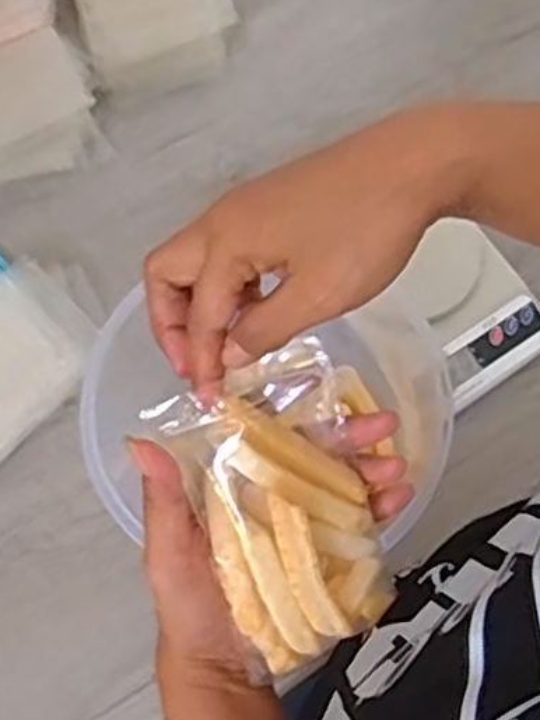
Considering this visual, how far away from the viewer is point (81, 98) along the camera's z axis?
2.357 feet

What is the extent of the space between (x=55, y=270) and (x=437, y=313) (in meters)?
0.30

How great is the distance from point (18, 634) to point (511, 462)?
0.41 m

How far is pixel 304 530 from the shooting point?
391mm

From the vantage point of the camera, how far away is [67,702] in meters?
0.64

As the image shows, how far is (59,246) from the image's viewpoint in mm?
751

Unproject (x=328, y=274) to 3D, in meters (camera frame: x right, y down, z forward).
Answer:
(0.022, -0.031, 0.349)

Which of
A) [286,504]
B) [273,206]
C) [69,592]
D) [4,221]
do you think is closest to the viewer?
[273,206]

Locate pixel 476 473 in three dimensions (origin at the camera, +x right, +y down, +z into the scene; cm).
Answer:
(16.6, 9.2, 71.3)

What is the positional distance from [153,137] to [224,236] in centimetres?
46.6

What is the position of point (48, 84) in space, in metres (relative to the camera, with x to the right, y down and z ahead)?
(-0.170, -0.207, 0.731)

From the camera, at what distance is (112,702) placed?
0.65 meters

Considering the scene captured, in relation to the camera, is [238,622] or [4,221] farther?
[4,221]

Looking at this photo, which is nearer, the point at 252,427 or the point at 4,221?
the point at 252,427

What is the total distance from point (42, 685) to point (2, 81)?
1.529 feet

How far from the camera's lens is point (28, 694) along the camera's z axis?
0.64 m

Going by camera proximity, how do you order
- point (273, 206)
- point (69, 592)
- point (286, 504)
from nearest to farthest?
point (273, 206) < point (286, 504) < point (69, 592)

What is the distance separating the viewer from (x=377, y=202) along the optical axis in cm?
34.2

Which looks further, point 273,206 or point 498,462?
point 498,462

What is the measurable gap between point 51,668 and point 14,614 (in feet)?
0.17

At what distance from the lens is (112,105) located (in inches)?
31.15

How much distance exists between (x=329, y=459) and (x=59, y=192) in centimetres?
43.9

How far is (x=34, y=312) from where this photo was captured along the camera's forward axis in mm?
709
